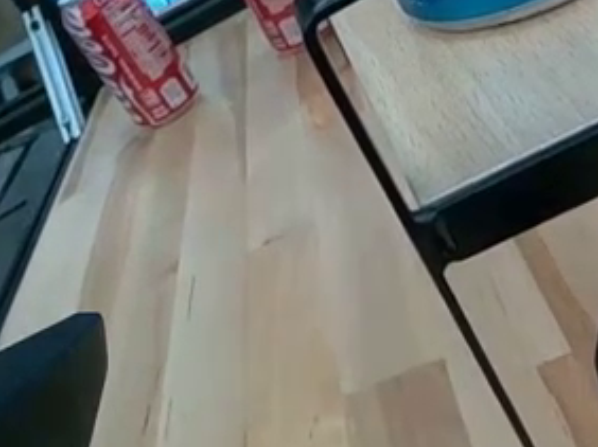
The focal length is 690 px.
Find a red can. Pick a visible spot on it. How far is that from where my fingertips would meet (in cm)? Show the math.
Where the fingertips would meet: pixel (370, 354), depth ~ 10.9 cm
Red can: pixel (113, 24), depth ~ 52.8 cm
Ahead = object depth - fingertip depth = 52.8 - 10.9 = 41.9 cm
Right of the fingertips ~ -15.6 cm
Down from the fingertips ~ -18.1 cm
Distance = sqrt(ahead**2 + right**2 + down**2) = sqrt(41.9**2 + (-15.6)**2 + (-18.1)**2) = 48.2 cm
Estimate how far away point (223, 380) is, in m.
0.31
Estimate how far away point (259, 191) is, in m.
0.41
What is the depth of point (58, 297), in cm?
42.5
